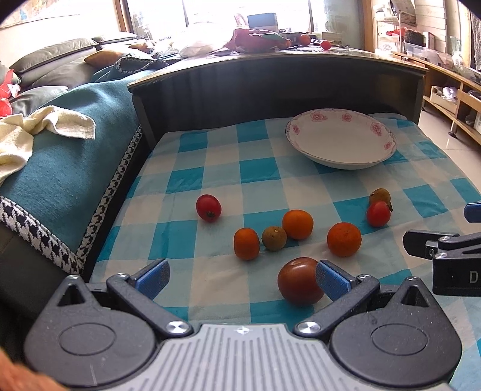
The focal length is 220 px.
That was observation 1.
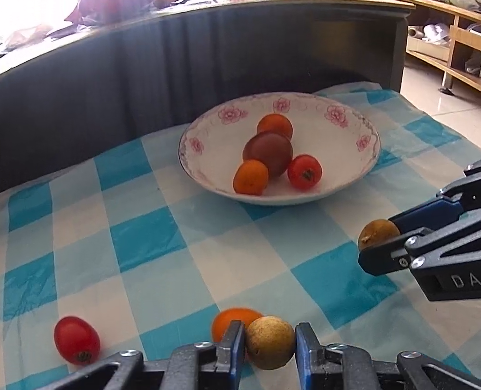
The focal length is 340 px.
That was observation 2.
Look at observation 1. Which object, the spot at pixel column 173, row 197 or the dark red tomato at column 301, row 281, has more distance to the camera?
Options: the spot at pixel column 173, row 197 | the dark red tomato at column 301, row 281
the spot at pixel column 173, row 197
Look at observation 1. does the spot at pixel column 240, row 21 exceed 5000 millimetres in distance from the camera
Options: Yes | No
No
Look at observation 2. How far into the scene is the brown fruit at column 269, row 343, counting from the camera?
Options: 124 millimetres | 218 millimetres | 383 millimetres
124 millimetres
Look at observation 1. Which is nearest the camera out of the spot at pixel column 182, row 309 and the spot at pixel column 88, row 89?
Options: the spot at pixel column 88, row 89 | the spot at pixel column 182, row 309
the spot at pixel column 182, row 309
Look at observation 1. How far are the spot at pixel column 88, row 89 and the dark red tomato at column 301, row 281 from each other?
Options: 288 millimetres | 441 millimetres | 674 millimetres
441 millimetres
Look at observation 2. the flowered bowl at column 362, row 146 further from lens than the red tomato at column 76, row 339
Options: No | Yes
Yes
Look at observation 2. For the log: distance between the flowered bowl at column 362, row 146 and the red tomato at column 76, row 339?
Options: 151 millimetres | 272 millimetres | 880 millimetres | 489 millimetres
272 millimetres
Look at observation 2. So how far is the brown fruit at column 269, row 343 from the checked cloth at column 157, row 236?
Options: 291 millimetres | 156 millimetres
156 millimetres
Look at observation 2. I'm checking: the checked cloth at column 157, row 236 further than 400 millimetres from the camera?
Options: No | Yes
No
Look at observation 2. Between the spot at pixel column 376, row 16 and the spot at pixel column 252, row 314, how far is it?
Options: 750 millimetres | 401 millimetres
401 millimetres
